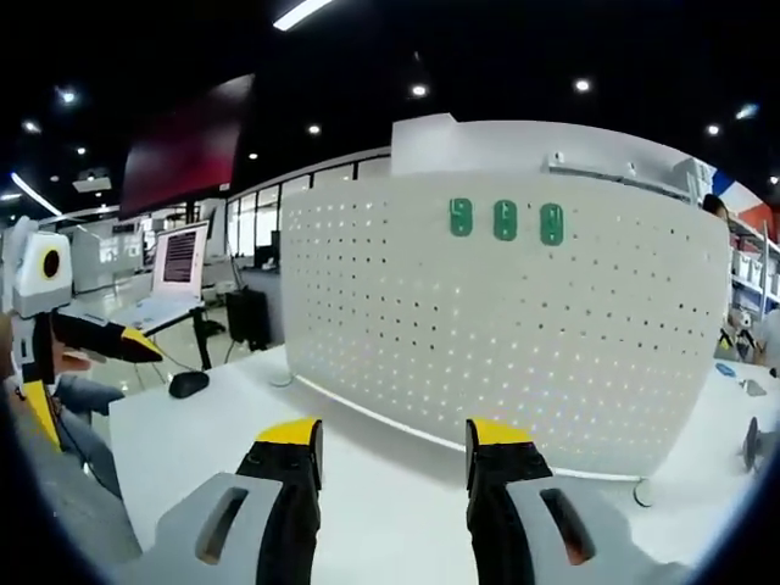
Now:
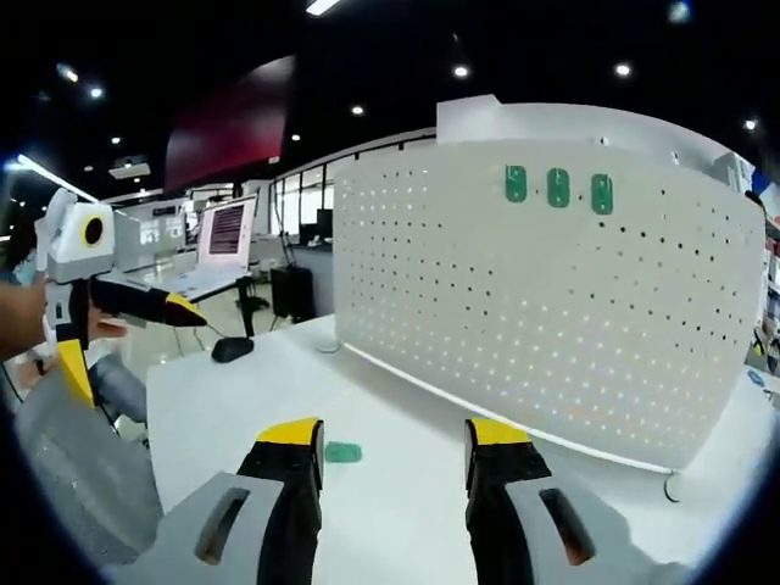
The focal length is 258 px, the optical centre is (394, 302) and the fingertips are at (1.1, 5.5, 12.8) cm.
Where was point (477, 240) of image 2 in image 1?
[422, 274]
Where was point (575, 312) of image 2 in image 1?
[525, 344]
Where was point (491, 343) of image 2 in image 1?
[439, 376]
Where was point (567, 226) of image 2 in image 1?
[514, 258]
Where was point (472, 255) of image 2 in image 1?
[417, 289]
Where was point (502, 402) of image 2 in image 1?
[456, 432]
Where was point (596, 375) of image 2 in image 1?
[550, 402]
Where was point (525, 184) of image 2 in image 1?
[471, 218]
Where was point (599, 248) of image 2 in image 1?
[548, 279]
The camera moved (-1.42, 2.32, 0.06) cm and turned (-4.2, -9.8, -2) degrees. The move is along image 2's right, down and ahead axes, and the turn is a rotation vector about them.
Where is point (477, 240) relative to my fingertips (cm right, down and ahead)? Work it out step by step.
Match in image 1: (422, 274)
Lens distortion: too large to triangulate
Depth by eye ~ 30.0 cm
Right of the camera ~ 10.2 cm
Down from the camera ~ -7.6 cm
From the fingertips = (right, down, depth) - fingertips = (10.2, -7.6, 30.0) - (1.1, 5.5, 12.8) = (9.1, -13.1, 17.2) cm
Would closing now pinch that exact spot? no
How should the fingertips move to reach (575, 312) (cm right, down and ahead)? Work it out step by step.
Match in image 1: (525, 344)
Lens distortion: too large to triangulate
Depth by eye ~ 23.4 cm
Right of the camera ~ 20.1 cm
Down from the camera ~ 1.2 cm
From the fingertips = (right, down, depth) - fingertips = (20.1, 1.2, 23.4) - (1.1, 5.5, 12.8) = (19.0, -4.3, 10.6) cm
Would closing now pinch that exact spot? no
